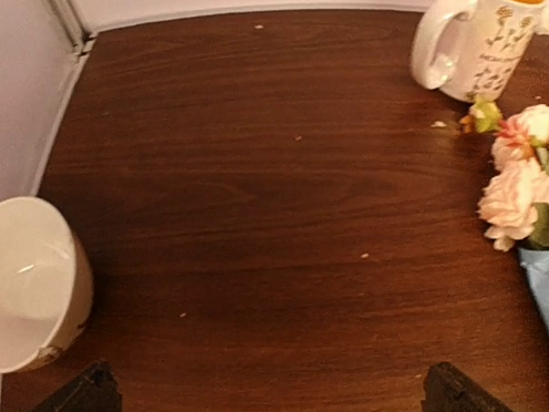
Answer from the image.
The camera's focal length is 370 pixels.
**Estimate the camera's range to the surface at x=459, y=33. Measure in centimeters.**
Approx. 25 cm

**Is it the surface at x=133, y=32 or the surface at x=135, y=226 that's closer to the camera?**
The surface at x=135, y=226

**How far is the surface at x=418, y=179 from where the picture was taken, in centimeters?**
Approx. 28 cm

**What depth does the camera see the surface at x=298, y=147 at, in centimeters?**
Approx. 30 cm

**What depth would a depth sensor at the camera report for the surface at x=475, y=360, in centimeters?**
Approx. 21 cm

